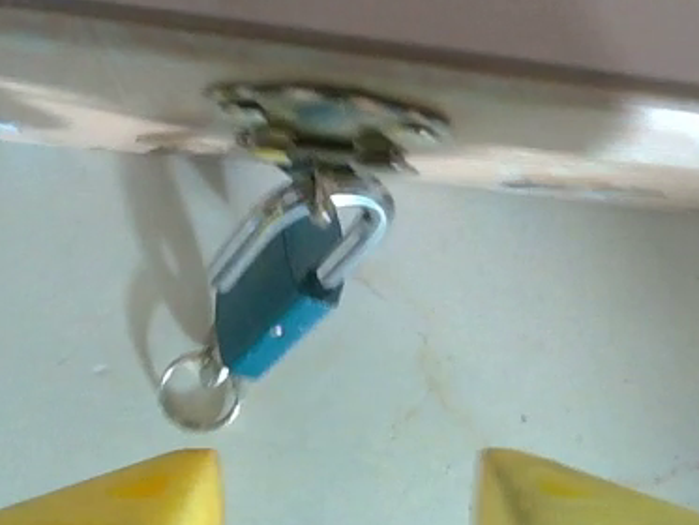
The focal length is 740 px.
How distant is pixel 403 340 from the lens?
0.477 ft

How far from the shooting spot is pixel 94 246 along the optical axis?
141 mm

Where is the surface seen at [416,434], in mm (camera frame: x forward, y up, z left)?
(146, -33, -13)

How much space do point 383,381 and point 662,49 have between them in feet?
0.32

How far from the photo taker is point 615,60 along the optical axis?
0.06 meters

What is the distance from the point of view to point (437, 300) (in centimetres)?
14.6

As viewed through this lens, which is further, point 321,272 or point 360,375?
point 360,375

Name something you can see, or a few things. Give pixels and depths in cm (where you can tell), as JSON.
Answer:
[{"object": "tabletop", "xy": [645, 338], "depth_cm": 14.9}, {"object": "small ring", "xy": [199, 390]}, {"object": "metal hasp", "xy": [328, 122]}]

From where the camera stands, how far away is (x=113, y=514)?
7.5cm

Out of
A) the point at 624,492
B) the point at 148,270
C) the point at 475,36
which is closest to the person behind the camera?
the point at 475,36

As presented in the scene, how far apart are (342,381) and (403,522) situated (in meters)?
0.03

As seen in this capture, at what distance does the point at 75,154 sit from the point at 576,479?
0.11 meters

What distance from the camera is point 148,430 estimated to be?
0.466ft

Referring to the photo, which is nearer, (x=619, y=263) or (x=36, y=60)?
(x=36, y=60)

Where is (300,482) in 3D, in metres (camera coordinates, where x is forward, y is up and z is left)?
(0.144, -0.042, 0.009)

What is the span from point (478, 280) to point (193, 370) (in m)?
0.06

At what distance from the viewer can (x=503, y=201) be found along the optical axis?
14.7 cm

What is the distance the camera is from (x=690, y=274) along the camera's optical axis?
0.491 feet
